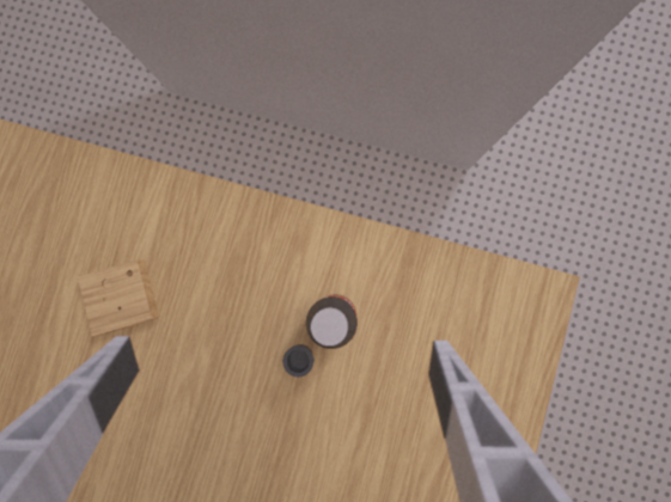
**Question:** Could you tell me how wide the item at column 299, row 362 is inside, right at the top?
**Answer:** 0.024m

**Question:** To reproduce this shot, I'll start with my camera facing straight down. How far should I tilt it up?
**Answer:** 5°

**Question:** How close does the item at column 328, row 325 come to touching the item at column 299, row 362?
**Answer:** 0.020m

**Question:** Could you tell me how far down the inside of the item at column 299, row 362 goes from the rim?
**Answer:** 0.017m

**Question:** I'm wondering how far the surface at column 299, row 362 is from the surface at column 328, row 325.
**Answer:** 0.134m

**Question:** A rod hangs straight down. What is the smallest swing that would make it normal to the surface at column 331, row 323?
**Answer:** 0°

